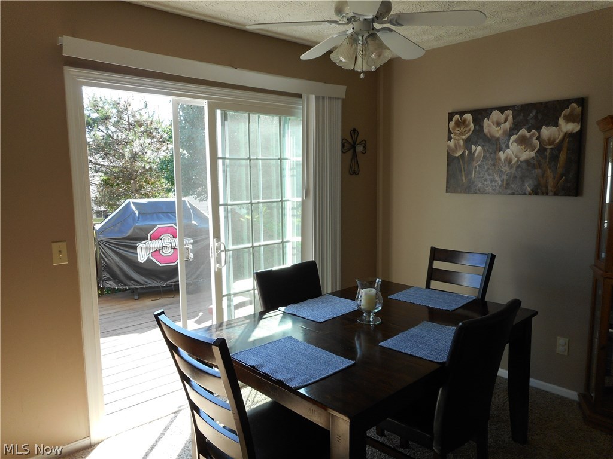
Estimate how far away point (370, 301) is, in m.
2.217
